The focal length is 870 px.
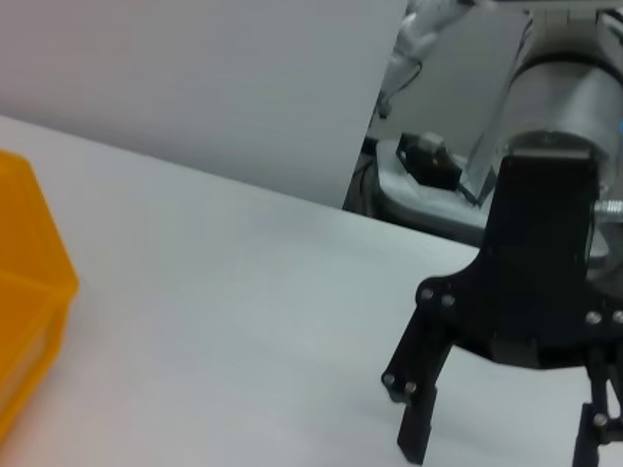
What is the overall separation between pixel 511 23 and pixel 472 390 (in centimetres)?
203.0

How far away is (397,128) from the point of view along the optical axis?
2.58 metres

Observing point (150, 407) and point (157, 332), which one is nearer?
point (150, 407)

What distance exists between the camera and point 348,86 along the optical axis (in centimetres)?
73.5

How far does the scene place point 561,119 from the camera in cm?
40.1

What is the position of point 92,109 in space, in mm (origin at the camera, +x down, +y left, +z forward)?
(-105, 185, 742)

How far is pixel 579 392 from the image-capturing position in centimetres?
59.8

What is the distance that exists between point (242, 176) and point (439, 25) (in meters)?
1.17

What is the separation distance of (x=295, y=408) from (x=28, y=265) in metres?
0.17

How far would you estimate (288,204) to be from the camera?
729 mm

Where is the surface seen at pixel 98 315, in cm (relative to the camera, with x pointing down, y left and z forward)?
(4.9, 12.8, 52.9)

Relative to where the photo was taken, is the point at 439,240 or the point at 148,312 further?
the point at 439,240

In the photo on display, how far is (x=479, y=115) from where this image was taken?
8.385 ft

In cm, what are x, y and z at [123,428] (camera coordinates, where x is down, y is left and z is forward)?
(10.1, 9.7, 45.2)

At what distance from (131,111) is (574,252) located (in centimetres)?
46.5

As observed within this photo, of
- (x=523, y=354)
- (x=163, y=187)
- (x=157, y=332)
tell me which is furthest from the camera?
(x=163, y=187)

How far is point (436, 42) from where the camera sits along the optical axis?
1.86m

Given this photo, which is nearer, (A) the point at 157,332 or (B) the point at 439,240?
(A) the point at 157,332

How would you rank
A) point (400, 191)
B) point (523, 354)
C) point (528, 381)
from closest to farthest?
point (523, 354)
point (528, 381)
point (400, 191)

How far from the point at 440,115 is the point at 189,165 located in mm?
1877

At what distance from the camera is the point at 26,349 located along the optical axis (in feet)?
1.30

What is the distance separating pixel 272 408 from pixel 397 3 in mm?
360

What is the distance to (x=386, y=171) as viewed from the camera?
216.5cm
